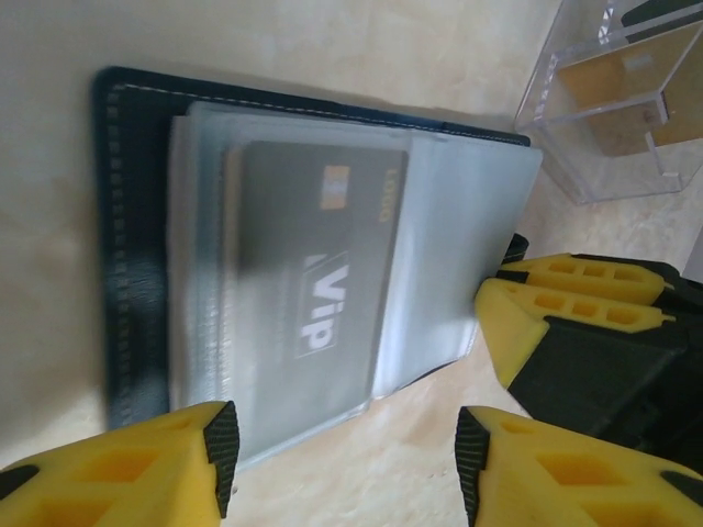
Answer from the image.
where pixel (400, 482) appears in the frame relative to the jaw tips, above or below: Below.
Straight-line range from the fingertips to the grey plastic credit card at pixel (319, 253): 0.04m.
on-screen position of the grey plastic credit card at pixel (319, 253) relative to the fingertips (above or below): Above.
